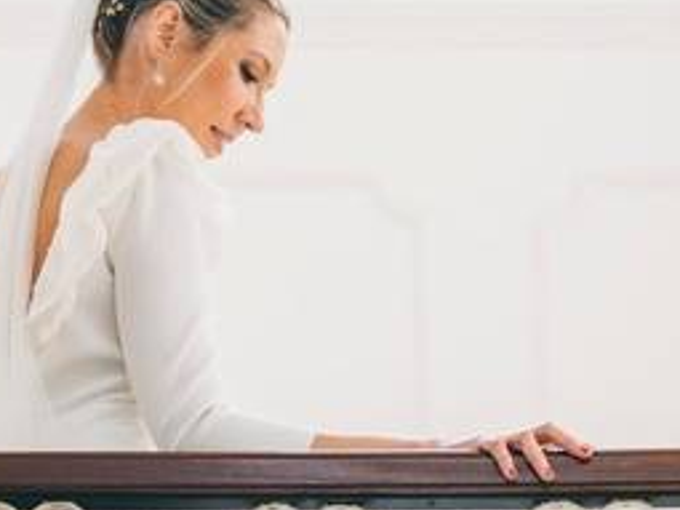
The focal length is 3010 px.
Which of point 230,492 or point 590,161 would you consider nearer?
point 230,492

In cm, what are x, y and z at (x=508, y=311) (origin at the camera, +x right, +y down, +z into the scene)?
(43, 14, 773)

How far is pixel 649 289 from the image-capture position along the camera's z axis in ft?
25.5

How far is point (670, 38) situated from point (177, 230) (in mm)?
4498

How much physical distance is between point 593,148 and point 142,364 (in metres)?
4.47

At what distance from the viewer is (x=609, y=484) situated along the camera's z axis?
3.28 metres

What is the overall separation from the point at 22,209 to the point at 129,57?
323 millimetres

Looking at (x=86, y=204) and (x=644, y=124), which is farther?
(x=644, y=124)

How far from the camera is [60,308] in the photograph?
3.53 m

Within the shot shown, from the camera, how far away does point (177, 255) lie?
350 cm

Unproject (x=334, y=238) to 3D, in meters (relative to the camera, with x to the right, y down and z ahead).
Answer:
(-0.01, -0.04, 7.74)

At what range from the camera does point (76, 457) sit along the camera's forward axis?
3.24 metres

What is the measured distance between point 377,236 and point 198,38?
155 inches

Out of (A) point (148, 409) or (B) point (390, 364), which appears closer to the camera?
(A) point (148, 409)

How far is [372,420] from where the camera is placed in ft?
25.0

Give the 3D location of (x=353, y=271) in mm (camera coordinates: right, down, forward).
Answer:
(34, 41, 7728)

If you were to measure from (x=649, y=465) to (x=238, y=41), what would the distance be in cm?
88

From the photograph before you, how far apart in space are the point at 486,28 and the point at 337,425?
1.12 meters

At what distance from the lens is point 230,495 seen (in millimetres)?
3246

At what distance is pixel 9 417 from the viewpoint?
3552 millimetres

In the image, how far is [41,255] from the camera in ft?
11.9
